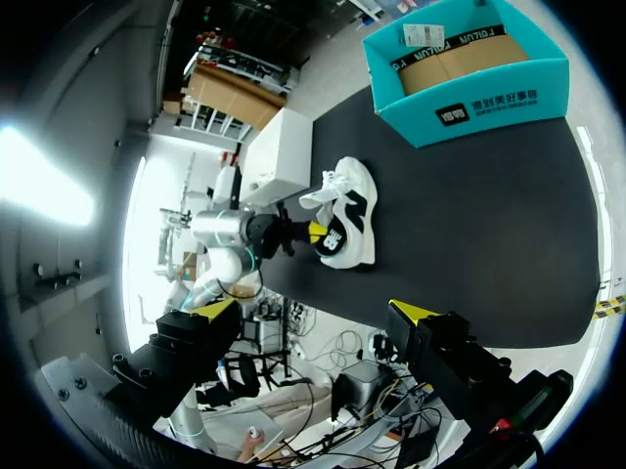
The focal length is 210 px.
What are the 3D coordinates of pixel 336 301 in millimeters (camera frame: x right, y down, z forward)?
(61, 197, 549)

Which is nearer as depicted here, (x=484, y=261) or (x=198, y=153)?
(x=484, y=261)

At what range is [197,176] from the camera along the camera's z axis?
4.55 meters

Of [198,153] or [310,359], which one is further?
[198,153]

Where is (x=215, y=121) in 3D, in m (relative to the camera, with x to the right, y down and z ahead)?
(-2.675, -2.943, 4.581)

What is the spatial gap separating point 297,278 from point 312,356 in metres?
1.42

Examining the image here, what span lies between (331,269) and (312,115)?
233.8 cm

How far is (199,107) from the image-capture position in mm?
3441

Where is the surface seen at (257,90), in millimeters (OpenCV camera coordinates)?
(-959, -2358, 2812)

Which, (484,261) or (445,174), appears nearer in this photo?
(484,261)

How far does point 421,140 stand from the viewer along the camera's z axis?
14.47 inches

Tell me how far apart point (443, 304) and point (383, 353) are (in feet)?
2.95

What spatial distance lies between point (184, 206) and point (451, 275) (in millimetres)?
4487

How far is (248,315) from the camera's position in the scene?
237.3cm

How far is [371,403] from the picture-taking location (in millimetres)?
842

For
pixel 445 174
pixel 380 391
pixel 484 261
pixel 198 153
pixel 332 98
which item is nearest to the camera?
pixel 484 261

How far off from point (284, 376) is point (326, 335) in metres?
1.02

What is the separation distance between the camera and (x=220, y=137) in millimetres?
4789

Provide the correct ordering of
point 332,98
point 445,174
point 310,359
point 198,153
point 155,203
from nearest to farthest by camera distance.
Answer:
point 445,174 < point 310,359 < point 332,98 < point 155,203 < point 198,153

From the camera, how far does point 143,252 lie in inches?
139.68

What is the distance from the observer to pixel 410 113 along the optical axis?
0.971 feet

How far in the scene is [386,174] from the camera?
0.47 metres

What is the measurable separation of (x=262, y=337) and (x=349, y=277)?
5.876 feet
